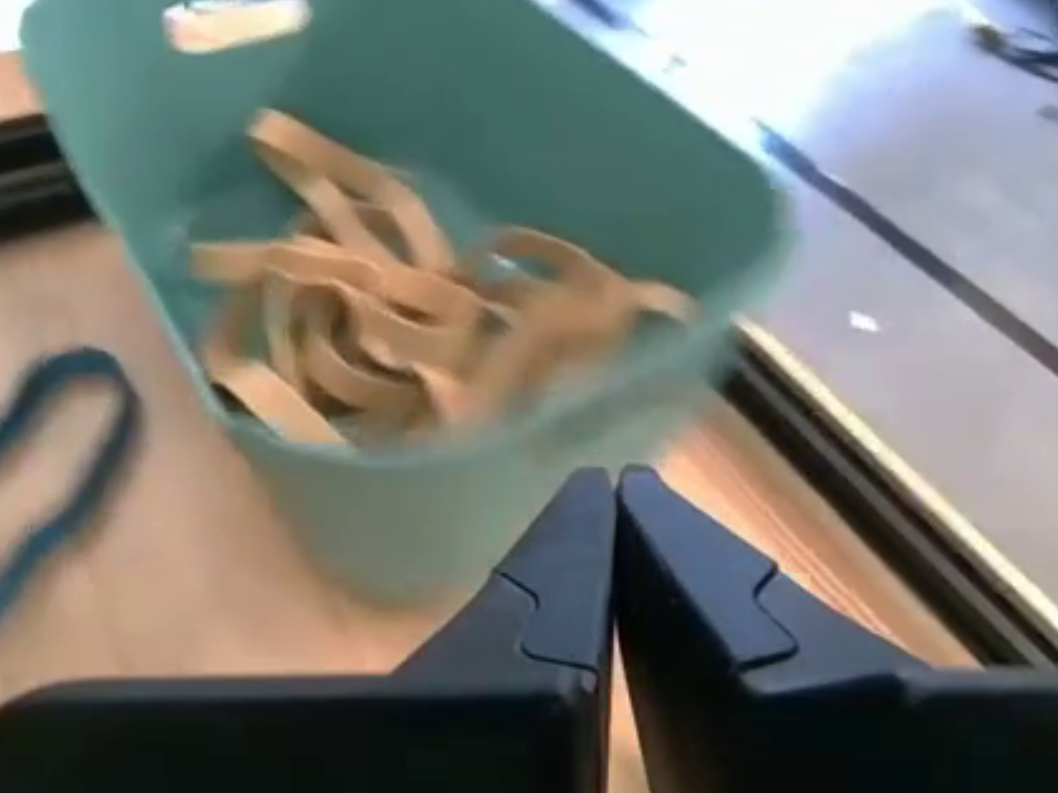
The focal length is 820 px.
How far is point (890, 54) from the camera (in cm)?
248.5
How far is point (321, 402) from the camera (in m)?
0.310
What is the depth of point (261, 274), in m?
0.337
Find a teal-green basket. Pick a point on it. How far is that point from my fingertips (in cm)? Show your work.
Where the fingertips would meet: at (623, 501), depth ≈ 10.9 cm
Teal-green basket: at (435, 71), depth ≈ 39.2 cm
Ahead = object depth − fingertip depth = 39.2 − 10.9 = 28.3 cm
Right of the fingertips ≈ -6.2 cm
Down from the fingertips ≈ -15.7 cm
Distance = √(ahead² + right² + down²) = √(28.3² + (-6.2)² + (-15.7)²) = 33.0 cm
